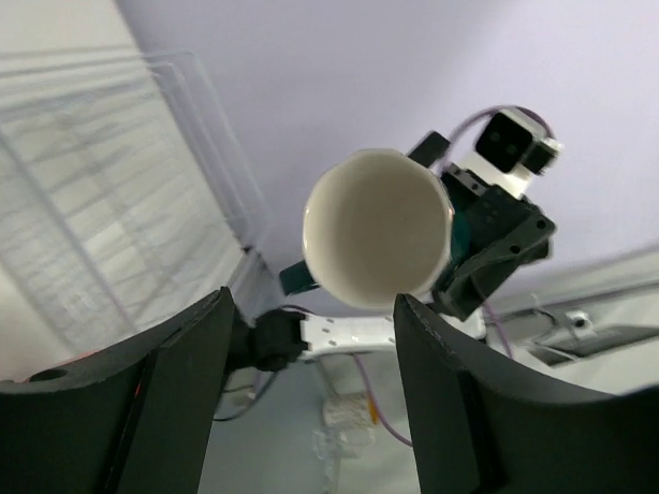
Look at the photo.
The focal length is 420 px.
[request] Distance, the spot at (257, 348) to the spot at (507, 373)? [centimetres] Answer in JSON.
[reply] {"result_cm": 58.7}
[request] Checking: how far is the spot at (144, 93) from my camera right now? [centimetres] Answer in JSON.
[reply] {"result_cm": 68.9}
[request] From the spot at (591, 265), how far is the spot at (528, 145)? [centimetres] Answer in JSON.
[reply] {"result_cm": 73.2}
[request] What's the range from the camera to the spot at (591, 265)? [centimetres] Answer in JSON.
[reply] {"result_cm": 92.0}
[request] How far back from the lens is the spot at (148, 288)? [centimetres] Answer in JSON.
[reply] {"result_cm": 57.8}
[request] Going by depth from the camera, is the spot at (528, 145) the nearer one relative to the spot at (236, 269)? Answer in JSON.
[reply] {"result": true}
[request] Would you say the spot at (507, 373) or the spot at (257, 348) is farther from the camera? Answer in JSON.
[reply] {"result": "spot at (257, 348)"}
